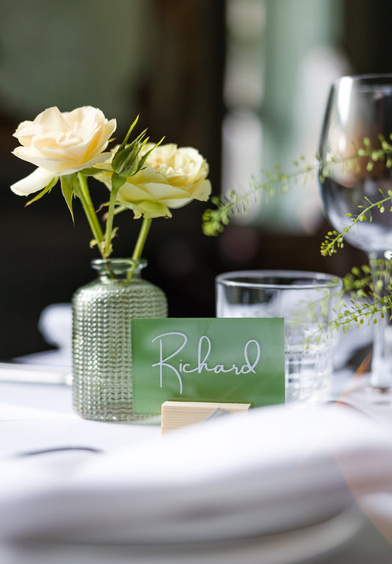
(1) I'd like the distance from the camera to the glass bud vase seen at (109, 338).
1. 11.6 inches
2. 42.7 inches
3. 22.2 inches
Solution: 3
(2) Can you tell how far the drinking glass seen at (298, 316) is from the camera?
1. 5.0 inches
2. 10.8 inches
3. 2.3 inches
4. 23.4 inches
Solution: 4
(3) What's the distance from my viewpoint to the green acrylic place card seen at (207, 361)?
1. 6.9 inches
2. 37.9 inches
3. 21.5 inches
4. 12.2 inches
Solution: 3
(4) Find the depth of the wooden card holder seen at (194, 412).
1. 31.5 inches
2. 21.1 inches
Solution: 2
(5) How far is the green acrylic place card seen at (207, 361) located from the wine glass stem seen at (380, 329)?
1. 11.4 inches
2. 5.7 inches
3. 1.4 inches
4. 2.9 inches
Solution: 2
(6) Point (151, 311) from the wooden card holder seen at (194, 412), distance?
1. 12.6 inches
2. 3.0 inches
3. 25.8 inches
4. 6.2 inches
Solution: 2
